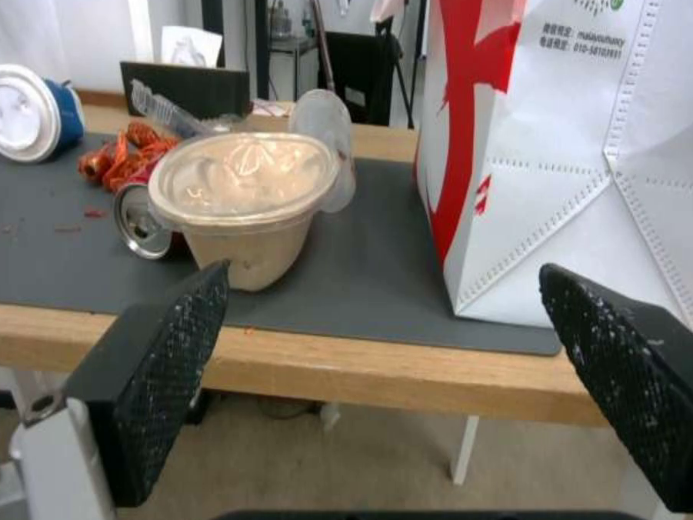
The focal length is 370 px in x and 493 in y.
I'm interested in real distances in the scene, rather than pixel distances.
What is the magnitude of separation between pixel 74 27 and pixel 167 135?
40.0 cm

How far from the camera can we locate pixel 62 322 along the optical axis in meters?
0.267

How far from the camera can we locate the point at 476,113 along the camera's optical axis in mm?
262

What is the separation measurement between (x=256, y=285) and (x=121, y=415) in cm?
22.6

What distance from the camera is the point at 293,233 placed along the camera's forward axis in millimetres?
286

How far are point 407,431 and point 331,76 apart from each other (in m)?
1.910

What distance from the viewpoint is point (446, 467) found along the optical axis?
4.031 feet

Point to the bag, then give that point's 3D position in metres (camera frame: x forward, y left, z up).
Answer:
(581,146), at (0.241, -0.156, 0.057)

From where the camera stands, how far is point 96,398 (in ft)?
0.234

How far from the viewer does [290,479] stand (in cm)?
116.4

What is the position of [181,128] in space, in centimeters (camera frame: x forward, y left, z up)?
(57.9, 25.7, 15.4)

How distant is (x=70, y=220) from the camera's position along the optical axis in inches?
15.48

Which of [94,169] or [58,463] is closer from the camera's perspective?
[58,463]

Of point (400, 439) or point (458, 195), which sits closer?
point (458, 195)

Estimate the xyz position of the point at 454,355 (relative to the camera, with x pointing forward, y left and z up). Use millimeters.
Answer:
(258, -76, -49)

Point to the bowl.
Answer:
[243,199]

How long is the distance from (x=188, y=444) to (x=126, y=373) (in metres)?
1.316

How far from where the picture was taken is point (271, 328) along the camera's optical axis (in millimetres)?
271

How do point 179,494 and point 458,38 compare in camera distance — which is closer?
point 458,38
